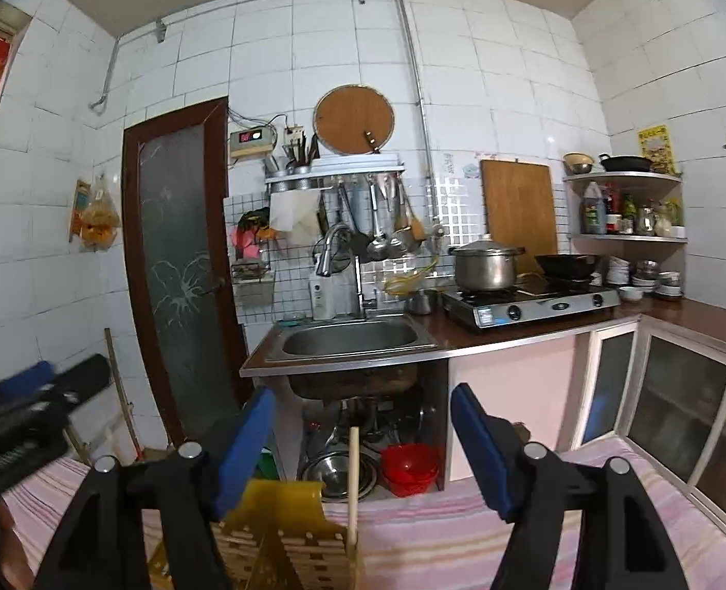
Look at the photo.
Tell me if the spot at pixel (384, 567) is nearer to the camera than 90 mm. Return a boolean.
false
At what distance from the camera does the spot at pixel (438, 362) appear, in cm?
96.0 cm
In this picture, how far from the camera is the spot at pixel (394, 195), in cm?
133.2 cm
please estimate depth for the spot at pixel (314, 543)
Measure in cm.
18.5 cm
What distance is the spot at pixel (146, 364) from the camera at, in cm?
142.6 cm
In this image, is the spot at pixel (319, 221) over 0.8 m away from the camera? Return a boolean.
true
